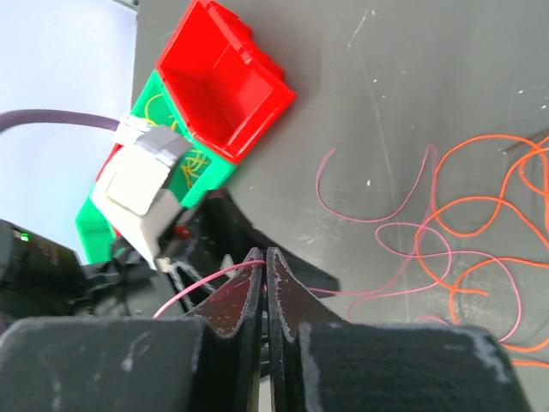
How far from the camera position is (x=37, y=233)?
644mm

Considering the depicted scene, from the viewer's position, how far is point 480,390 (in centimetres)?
3.0

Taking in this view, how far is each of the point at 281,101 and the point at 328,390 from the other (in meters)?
0.384

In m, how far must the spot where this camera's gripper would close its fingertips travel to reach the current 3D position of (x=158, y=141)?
0.089

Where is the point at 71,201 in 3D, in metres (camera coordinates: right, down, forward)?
(-0.415, -0.015, 0.681)

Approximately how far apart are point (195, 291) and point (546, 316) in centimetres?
27.4

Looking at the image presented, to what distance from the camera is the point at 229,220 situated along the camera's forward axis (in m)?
0.248

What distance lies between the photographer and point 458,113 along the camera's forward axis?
302 millimetres

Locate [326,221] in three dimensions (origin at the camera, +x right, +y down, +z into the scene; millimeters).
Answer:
(60, 15, 389)

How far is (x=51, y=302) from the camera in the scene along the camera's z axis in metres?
0.189

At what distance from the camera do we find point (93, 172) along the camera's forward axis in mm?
706

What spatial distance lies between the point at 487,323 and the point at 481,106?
0.189 metres

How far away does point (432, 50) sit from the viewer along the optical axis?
315 millimetres

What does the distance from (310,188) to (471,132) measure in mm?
175

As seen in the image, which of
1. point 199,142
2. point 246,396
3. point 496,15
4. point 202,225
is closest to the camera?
point 246,396

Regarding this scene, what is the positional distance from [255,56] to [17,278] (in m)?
0.306

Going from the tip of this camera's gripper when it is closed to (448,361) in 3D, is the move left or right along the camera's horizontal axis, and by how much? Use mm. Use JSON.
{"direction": "right", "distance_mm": 20}

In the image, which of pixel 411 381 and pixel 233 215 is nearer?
pixel 411 381

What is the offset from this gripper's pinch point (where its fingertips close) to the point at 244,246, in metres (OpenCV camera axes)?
(-0.019, 0.008, 0.105)

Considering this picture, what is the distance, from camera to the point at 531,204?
26.9 centimetres

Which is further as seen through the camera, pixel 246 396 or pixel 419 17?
pixel 419 17

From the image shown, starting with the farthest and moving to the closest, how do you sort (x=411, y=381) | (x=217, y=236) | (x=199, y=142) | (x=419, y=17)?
1. (x=199, y=142)
2. (x=419, y=17)
3. (x=217, y=236)
4. (x=411, y=381)

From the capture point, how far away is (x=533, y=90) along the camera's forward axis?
0.877 ft

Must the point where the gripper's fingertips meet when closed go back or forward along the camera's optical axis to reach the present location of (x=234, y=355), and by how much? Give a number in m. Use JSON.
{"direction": "back", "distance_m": 0.102}

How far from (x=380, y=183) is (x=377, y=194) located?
1.2cm

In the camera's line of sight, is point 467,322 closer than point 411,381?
No

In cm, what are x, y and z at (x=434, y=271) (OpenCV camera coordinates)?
(15.1, 5.9, 31.6)
